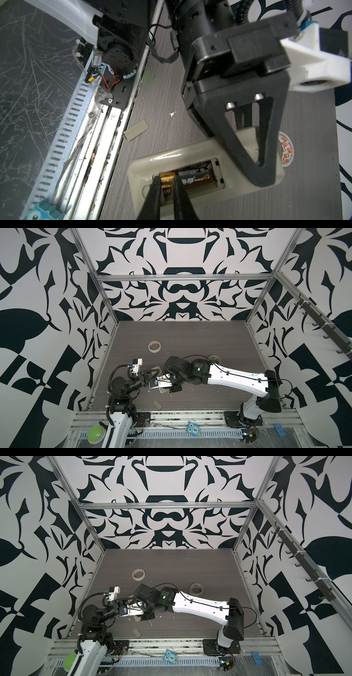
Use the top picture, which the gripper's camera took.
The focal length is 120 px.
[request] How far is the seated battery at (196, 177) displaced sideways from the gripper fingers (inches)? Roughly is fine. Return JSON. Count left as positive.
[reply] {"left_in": -1}
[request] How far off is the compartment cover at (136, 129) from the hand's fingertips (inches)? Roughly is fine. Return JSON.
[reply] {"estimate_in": 9}
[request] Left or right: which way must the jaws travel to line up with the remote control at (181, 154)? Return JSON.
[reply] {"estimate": "right"}
